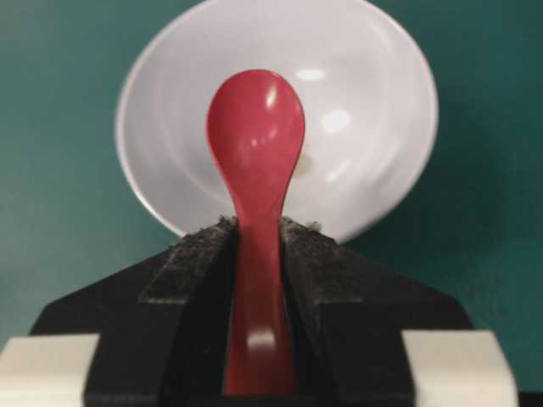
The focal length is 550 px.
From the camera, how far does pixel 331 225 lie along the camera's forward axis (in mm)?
263

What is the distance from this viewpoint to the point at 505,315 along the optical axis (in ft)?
0.914

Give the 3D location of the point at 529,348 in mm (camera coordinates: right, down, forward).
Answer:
(129, 68, 273)

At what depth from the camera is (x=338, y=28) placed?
30.4 cm

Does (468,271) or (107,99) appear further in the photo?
(107,99)

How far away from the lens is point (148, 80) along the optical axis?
11.48 inches

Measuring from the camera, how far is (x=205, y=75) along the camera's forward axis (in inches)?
12.45

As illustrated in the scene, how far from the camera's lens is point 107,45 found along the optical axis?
1.244 ft

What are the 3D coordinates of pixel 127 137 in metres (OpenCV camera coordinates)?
(-0.069, -0.036, 0.269)

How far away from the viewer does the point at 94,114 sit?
0.358 m

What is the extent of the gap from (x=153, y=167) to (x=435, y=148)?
161mm

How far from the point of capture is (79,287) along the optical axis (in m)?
0.314

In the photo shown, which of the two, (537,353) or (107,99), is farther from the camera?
(107,99)

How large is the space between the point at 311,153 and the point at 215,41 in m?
0.084

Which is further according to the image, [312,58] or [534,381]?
[312,58]

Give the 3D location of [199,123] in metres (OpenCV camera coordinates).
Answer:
(-0.038, -0.050, 0.311)

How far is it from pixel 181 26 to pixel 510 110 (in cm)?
19.6

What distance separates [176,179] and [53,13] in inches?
7.83

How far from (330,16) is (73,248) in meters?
0.198

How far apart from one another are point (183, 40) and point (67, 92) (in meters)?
0.110

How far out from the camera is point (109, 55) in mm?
376
